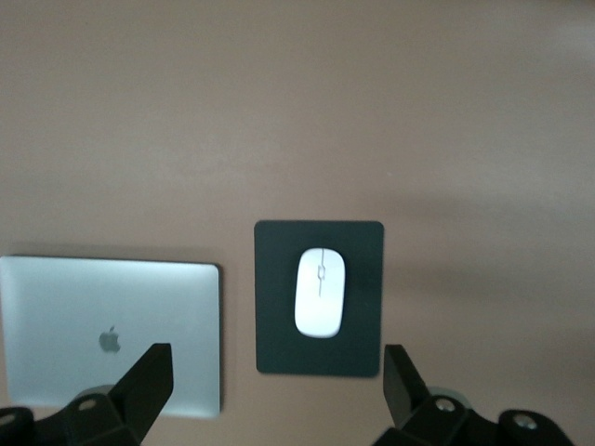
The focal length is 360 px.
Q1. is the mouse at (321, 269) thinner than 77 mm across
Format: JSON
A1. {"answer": true}

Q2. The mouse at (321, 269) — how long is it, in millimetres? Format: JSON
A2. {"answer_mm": 114}

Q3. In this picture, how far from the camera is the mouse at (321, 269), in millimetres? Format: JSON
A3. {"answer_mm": 440}

